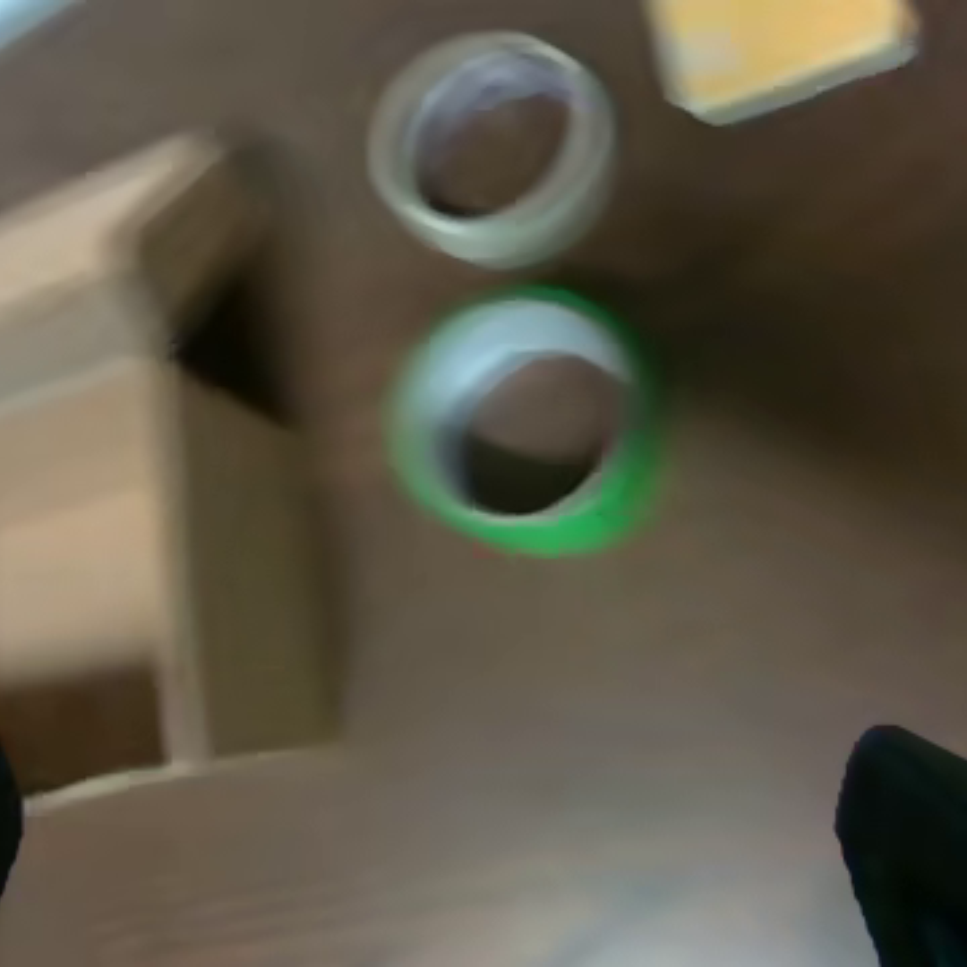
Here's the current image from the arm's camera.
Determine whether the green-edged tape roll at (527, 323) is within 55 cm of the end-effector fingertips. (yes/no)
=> yes
